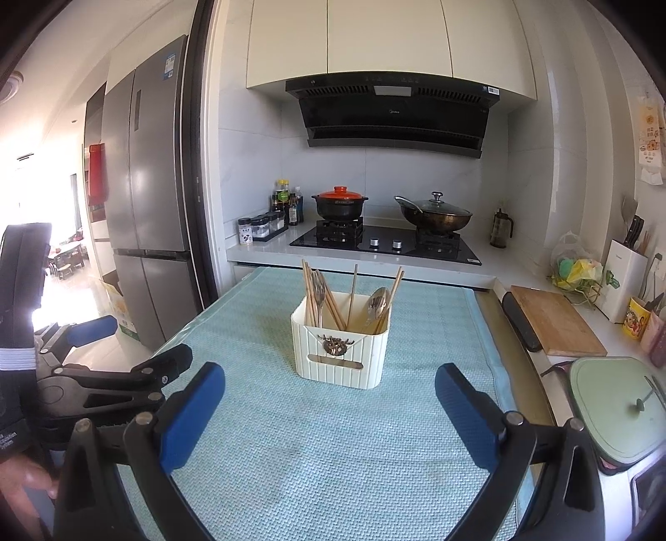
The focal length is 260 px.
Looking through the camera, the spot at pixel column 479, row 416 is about 7 centimeters away.
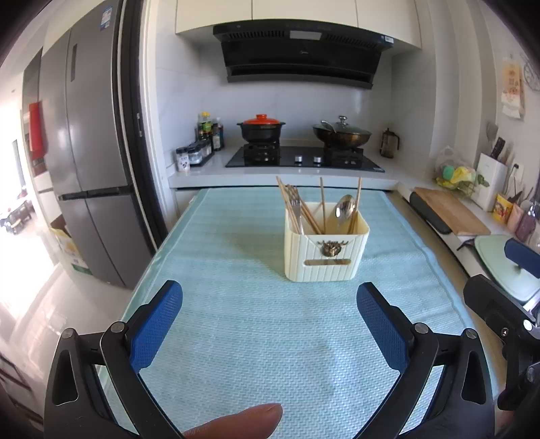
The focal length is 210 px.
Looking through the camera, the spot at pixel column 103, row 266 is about 114 centimeters away.
